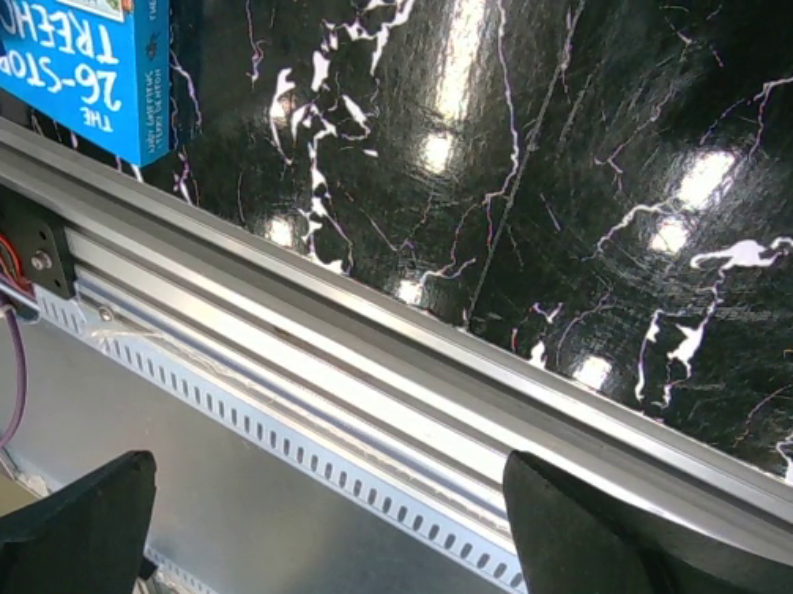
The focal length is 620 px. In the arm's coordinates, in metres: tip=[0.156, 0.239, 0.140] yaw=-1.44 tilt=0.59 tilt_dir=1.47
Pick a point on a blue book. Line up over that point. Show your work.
Blue book: pixel (87, 62)
Going straight down, the gripper lands at: (522, 236)
Offset right in the image ≈ -0.193 m
Offset up in the image ≈ 0.040 m
Image right, in the arm's axes = (cos(yaw), sin(yaw)) = (cos(-1.44), sin(-1.44)) = (0.130, -0.991)
Image up, in the arm's axes = (-sin(yaw), cos(yaw)) = (0.991, 0.130)
Move = offset right * image right + offset up * image up = -0.193 * (0.130, -0.991) + 0.040 * (0.991, 0.130) = (0.015, 0.196) m
New position = tip + move = (0.156, 0.239) + (0.015, 0.196) = (0.171, 0.435) m
Distance to move = sqrt(0.015^2 + 0.196^2) = 0.197 m
Lined up before moving (within 0.02 m)? 0.197 >= 0.02, so no
